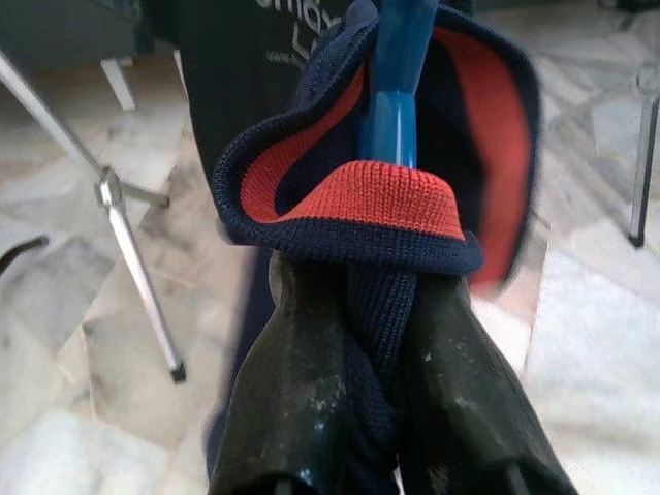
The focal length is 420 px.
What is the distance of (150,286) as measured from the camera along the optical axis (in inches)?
28.73

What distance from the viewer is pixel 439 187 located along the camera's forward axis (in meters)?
0.067

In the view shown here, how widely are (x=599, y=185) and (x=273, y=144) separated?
1.254 m

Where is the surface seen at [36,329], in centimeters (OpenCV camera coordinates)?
(-60.1, 16.7, 84.1)

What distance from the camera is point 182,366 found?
787mm

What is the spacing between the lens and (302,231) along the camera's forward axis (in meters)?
0.063

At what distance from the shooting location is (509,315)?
878mm

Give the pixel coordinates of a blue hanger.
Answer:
(398,92)

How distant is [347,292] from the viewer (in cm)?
6.8

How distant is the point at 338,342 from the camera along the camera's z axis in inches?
2.38

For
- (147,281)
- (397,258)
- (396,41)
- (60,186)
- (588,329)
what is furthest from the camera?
(60,186)

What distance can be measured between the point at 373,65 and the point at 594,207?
117.1cm

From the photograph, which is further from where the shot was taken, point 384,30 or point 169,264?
point 169,264

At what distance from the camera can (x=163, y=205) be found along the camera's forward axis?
101.6 centimetres

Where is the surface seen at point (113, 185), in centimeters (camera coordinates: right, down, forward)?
(-35.7, -10.2, 67.9)

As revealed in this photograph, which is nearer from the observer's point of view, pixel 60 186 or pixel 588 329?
pixel 588 329

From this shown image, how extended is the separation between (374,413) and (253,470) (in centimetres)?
2.3

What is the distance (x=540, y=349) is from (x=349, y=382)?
0.910 metres
